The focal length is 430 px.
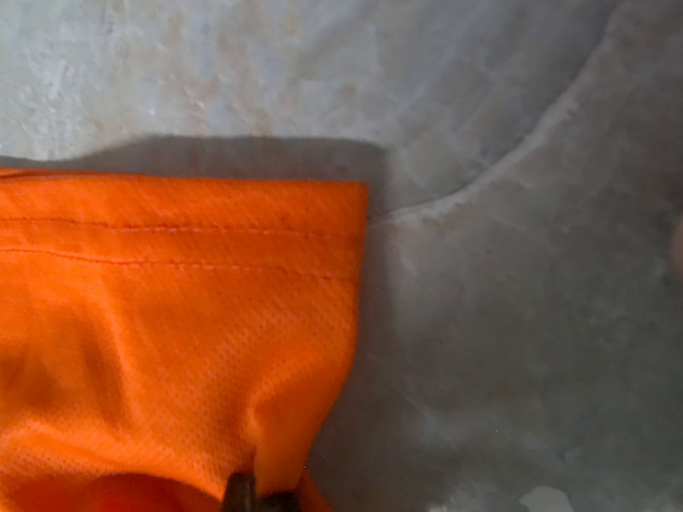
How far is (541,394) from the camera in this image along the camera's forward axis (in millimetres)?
86

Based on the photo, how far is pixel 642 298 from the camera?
0.08 meters

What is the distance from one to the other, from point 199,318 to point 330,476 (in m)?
0.04

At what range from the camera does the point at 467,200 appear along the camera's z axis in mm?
79

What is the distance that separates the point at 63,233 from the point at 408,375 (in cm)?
8.2

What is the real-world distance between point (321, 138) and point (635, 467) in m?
0.08

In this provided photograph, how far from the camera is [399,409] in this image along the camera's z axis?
0.299 feet

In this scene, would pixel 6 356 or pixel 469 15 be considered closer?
pixel 469 15

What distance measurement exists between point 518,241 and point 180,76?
0.224ft

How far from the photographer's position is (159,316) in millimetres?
89

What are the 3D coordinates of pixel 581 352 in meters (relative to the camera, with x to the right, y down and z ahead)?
(0.039, 0.015, 0.082)

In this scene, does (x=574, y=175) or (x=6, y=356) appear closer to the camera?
(x=574, y=175)

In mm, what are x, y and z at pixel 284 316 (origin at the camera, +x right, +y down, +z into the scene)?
(-12, 11, 86)

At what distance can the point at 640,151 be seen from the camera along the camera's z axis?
7.3 cm

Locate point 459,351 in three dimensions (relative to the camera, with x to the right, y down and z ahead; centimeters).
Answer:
(2.1, 1.6, 8.6)

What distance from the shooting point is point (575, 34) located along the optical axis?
71mm

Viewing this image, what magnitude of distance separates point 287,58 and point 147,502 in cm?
10.1

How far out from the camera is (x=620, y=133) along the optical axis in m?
0.07

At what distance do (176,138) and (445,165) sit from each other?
0.171ft

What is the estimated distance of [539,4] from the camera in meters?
0.07
